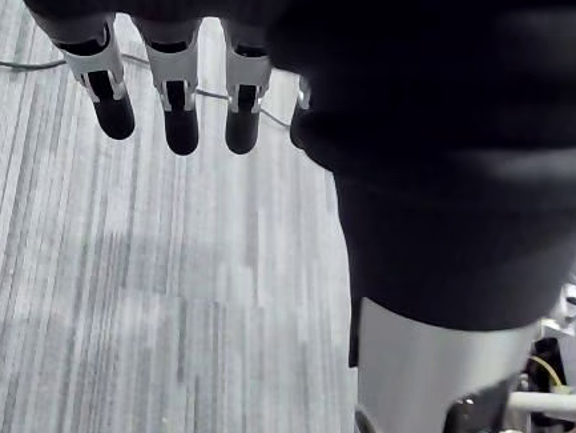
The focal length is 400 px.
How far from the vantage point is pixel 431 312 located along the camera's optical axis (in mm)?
92

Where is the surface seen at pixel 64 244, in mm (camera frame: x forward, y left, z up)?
(582, 337, -42)

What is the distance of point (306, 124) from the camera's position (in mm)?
74

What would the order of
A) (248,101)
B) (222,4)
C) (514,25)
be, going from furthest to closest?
(248,101), (222,4), (514,25)

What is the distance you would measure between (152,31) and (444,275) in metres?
0.09

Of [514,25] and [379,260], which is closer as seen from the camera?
[514,25]

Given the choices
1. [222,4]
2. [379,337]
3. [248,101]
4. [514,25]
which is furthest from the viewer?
[248,101]

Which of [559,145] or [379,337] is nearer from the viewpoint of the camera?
[559,145]

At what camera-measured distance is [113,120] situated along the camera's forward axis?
0.17m

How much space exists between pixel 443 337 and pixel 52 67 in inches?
29.12

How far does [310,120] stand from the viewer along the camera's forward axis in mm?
73

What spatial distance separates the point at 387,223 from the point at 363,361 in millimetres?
66

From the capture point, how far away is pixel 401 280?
8.7 cm

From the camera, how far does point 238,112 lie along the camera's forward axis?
173 millimetres

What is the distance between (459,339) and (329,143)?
2.31 inches

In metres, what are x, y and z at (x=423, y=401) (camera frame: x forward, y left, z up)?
(0.118, -0.038, -0.052)

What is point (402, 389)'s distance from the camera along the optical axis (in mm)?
119

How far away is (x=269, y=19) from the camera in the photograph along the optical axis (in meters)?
0.07

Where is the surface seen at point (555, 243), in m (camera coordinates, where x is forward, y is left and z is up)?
(0.078, -0.049, -0.005)

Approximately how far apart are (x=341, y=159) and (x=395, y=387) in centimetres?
8.0

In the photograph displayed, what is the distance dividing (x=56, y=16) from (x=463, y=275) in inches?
4.08

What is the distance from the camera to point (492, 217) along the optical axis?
0.219 ft

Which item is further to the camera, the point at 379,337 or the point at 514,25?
the point at 379,337
